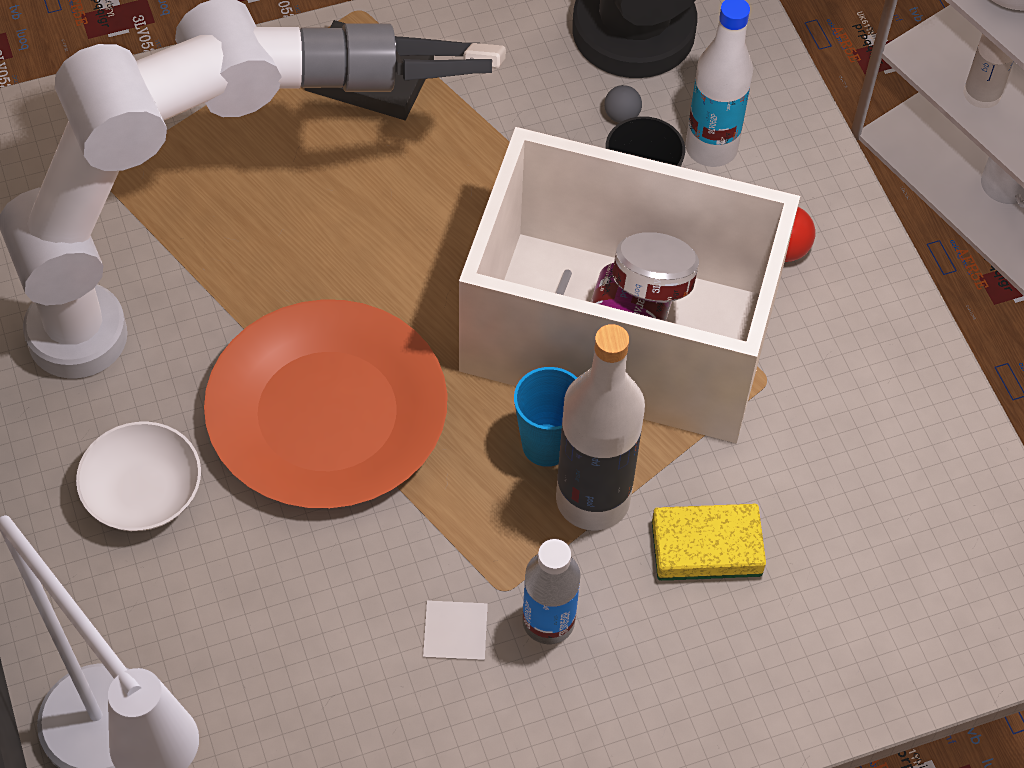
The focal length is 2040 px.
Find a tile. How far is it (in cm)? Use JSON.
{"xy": [455, 630], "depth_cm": 199.7}
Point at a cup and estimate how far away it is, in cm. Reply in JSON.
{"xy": [542, 410], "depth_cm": 209.6}
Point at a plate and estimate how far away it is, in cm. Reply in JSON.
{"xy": [325, 403], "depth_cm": 212.3}
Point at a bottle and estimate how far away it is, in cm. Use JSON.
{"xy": [721, 90], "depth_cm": 218.5}
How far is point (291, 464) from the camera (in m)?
2.084
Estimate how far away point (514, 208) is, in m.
2.150
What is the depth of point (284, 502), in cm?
204.0
